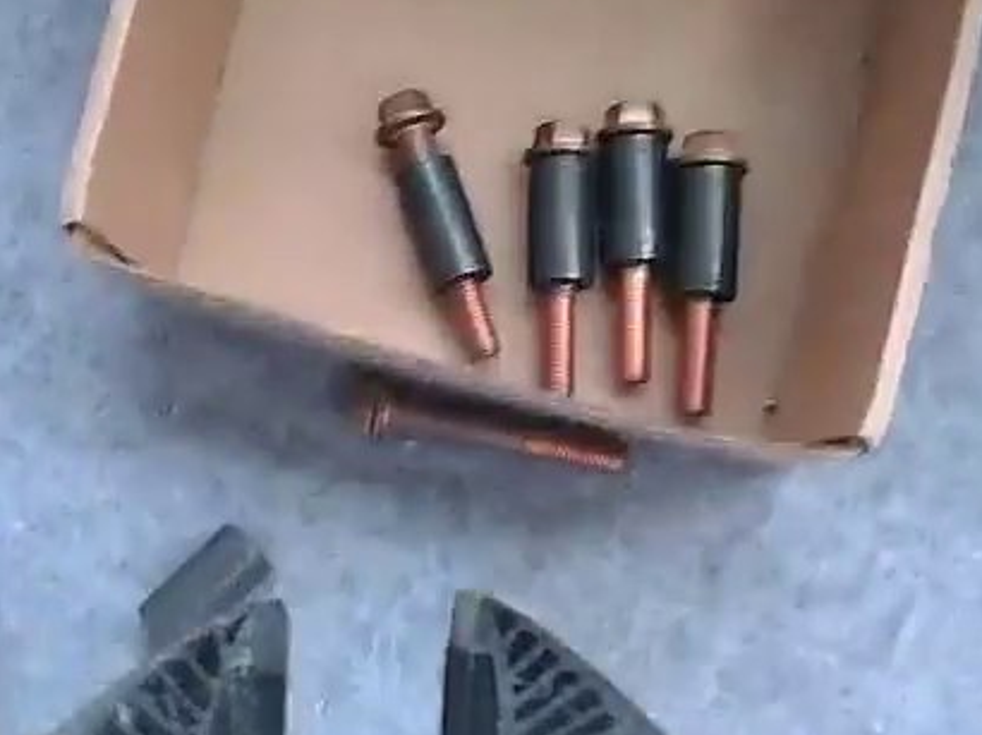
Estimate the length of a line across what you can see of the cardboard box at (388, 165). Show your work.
Physical span: about 19.2 cm
Endpoints: (73, 165), (949, 165)
Span in pixels = 949 - 73 = 876 px
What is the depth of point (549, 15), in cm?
30.7
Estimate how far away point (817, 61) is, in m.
0.296
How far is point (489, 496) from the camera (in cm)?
29.6
